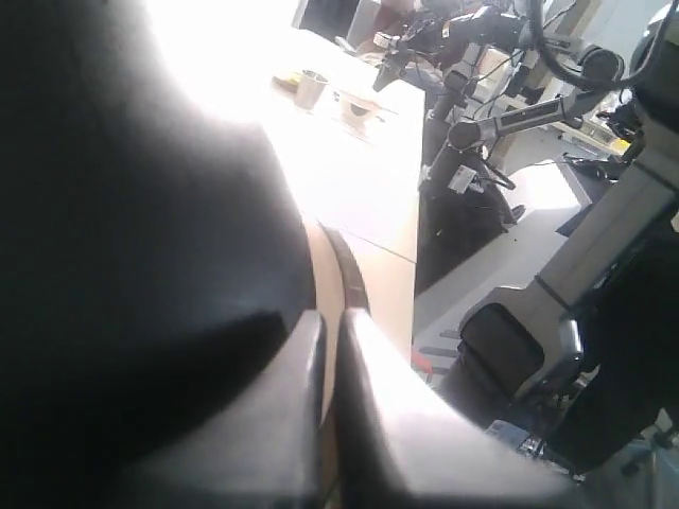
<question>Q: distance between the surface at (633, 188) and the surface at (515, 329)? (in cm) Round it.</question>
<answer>16 centimetres.</answer>
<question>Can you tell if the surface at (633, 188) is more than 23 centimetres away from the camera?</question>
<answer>Yes.</answer>
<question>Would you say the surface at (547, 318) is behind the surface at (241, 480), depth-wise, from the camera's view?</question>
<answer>Yes.</answer>
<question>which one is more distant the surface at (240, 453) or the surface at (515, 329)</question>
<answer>The surface at (515, 329).</answer>
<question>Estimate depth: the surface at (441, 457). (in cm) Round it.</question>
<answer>6 centimetres.</answer>
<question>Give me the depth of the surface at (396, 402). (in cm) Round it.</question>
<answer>8 centimetres.</answer>
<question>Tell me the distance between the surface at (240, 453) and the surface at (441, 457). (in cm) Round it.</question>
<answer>2 centimetres.</answer>
